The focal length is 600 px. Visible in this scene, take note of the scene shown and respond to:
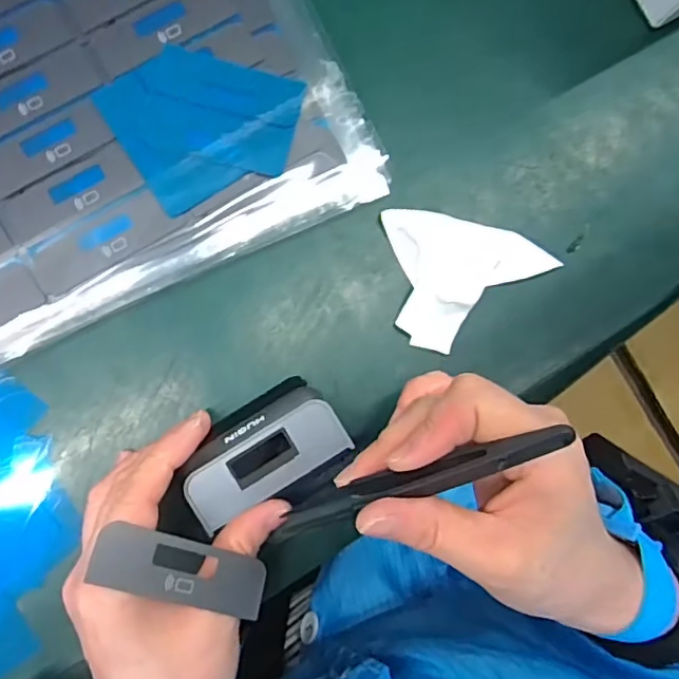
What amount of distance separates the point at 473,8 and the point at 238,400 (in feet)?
0.81

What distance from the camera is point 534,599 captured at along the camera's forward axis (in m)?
0.22

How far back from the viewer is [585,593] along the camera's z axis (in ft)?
0.76

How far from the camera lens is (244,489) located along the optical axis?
259mm

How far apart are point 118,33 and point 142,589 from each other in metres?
0.25

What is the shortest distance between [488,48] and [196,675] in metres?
0.34

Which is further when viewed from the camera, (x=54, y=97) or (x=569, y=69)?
(x=569, y=69)

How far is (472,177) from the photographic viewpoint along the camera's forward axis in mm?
325

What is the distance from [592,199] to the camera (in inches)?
13.03

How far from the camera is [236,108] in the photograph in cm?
28.8

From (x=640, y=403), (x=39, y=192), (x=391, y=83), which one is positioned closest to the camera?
(x=39, y=192)

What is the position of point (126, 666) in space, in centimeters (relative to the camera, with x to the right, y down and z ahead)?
(-8.1, 12.4, 22.0)

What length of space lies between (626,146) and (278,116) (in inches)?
7.50

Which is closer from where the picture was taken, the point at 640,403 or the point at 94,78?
the point at 94,78

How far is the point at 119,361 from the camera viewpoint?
28.4 centimetres

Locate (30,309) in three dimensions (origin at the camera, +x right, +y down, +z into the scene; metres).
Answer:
(-0.145, -0.014, 0.270)

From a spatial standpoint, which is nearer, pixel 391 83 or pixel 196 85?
pixel 196 85

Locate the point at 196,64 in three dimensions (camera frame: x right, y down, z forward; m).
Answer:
(-0.070, -0.133, 0.289)

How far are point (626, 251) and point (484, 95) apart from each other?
11.3 centimetres

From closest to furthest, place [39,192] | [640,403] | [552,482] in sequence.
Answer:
1. [552,482]
2. [39,192]
3. [640,403]

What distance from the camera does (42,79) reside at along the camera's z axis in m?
0.28

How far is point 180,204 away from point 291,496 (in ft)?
0.49

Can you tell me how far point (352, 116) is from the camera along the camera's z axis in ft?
0.98
